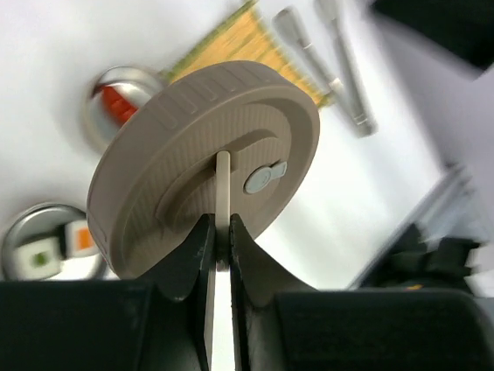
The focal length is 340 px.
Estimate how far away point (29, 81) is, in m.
0.396
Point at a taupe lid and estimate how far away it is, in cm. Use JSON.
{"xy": [236, 107], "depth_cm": 12.5}
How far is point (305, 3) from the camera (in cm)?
61.3
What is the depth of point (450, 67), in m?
0.671
